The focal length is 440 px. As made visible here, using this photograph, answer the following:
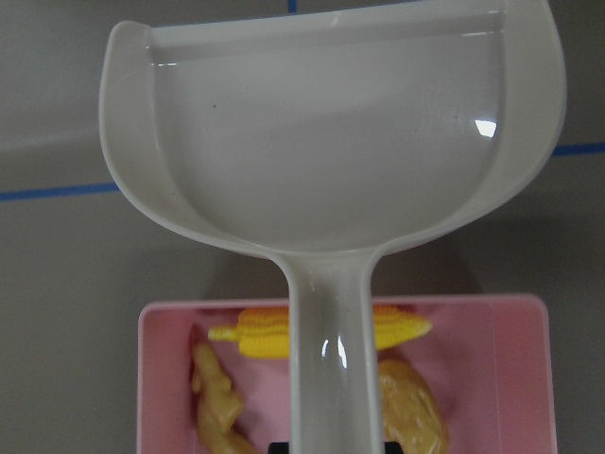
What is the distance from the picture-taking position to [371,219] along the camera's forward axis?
0.22 m

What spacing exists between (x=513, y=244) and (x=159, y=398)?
1.187 feet

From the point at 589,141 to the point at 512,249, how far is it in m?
0.13

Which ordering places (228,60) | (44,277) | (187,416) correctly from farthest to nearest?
(44,277) > (187,416) > (228,60)

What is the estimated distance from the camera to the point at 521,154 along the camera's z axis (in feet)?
0.66

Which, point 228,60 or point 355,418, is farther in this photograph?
point 228,60

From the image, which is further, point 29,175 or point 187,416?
point 29,175

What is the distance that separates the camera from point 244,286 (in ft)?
1.52

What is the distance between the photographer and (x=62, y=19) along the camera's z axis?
0.52 metres

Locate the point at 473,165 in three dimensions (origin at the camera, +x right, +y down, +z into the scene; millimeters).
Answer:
(88, -33, 227)

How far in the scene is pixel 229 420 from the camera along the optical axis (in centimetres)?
42.7

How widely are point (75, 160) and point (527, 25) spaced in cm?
46.8

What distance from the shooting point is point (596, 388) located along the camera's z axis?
41.4cm

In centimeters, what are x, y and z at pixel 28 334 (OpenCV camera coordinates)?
(-30.9, 11.8, 49.3)

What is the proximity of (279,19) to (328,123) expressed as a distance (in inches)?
2.64

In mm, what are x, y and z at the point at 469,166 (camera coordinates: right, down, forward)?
(86, -32, 227)

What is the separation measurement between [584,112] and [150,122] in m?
0.42

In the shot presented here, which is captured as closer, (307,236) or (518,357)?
(307,236)

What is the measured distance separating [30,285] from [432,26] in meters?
0.49

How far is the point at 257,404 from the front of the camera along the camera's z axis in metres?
0.45

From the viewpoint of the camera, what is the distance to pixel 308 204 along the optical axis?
9.09 inches

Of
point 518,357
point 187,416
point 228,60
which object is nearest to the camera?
point 228,60

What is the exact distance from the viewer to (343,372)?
144 mm
